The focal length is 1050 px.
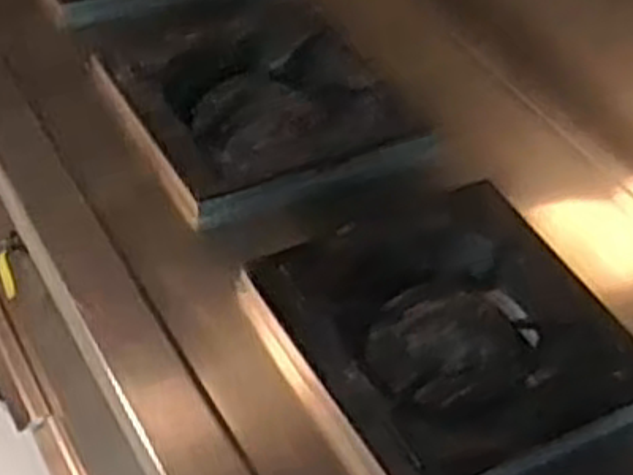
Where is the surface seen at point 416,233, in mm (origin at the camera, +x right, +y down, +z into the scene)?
(102, -4, 1066)

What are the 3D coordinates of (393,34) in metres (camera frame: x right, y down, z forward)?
(0.124, -0.327, 1.691)

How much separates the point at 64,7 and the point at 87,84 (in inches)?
6.71

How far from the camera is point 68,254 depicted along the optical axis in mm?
1006

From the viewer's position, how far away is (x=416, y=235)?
106.5cm

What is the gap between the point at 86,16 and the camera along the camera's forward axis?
4.357 ft

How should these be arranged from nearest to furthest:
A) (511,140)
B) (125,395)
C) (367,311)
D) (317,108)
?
(125,395) → (367,311) → (317,108) → (511,140)

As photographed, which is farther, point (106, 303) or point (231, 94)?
point (231, 94)

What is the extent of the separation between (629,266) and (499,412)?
0.389 m

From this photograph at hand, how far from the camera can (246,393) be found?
0.943m

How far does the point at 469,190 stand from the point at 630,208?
27.8 centimetres

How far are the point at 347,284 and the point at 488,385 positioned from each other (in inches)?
6.64

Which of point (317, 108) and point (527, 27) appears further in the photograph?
point (527, 27)

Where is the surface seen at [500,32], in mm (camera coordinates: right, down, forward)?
(267, -296, 1522)

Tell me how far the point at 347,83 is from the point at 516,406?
46.9 centimetres

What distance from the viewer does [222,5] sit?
138.9 cm

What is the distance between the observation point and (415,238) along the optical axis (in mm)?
1064

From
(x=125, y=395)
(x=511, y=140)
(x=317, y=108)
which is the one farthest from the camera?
(x=511, y=140)

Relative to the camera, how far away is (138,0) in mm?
1365

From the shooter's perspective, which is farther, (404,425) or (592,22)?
(592,22)

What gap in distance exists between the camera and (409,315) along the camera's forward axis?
102.1cm

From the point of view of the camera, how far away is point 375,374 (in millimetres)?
992

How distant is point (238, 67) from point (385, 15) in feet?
1.587
